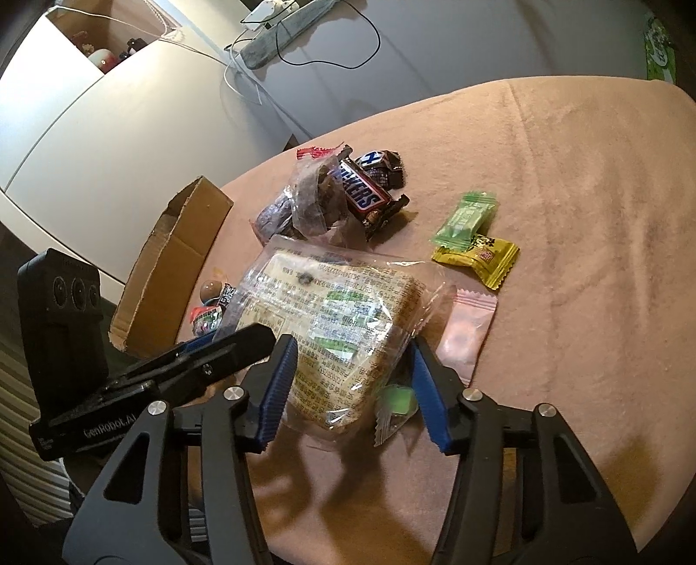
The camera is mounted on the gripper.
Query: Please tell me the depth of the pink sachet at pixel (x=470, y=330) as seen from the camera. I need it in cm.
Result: Roughly 11.7 centimeters.
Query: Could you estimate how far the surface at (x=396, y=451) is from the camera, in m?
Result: The camera is 0.106 meters from the surface at (x=396, y=451).
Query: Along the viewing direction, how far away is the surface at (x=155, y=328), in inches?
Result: It's about 9.6 inches away.
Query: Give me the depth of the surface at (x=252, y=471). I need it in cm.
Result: About 13.6 centimeters from the camera.
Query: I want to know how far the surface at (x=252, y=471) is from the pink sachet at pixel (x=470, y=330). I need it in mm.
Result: Estimated: 162 millimeters.
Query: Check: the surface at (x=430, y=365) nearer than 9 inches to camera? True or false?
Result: true
